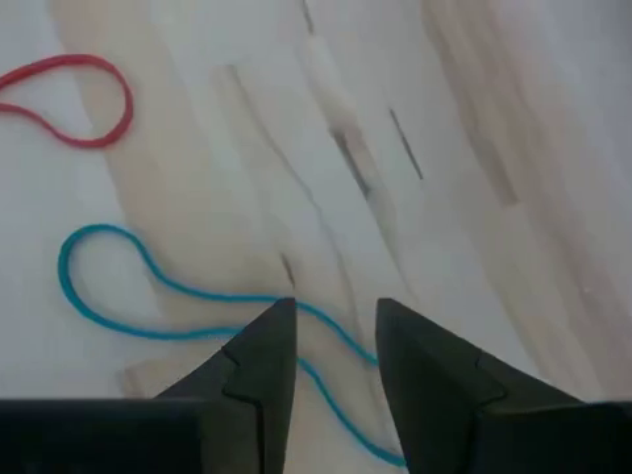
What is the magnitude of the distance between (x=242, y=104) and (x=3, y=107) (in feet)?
0.27

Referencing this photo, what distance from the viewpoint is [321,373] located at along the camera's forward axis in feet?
0.47

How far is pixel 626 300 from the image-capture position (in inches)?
6.19

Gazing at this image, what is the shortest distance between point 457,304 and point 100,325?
0.12 meters

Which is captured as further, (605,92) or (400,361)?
(605,92)

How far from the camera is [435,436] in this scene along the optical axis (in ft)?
0.24

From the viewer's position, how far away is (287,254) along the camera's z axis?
147mm

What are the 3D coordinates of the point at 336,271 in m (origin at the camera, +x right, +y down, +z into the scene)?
(0.007, 0.012, 0.148)

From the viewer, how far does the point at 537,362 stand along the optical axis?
5.95 inches

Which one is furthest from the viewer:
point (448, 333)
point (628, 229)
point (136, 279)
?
point (628, 229)

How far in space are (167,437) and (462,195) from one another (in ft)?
0.46

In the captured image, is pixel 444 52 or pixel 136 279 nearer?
pixel 136 279

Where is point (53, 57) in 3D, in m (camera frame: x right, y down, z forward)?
(-0.093, -0.064, 0.146)

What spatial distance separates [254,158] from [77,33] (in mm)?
78

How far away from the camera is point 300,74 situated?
155mm

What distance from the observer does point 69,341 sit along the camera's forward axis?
0.445ft

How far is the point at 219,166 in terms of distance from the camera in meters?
0.15
